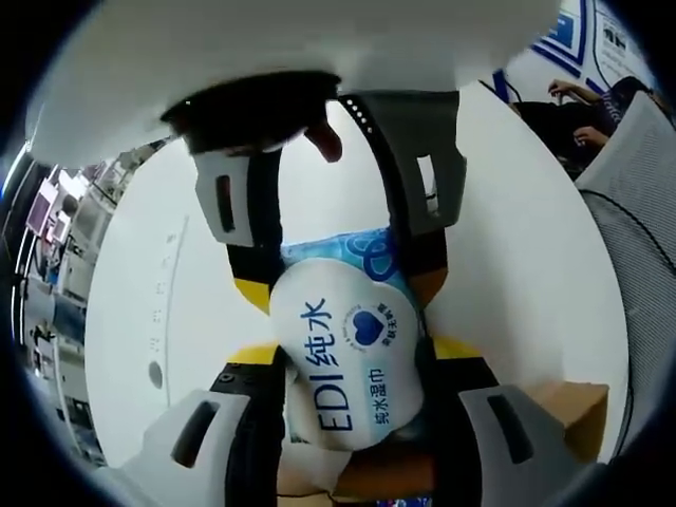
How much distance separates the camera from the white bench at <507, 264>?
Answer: 0.162 meters
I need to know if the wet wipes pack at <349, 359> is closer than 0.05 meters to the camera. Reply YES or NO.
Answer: NO
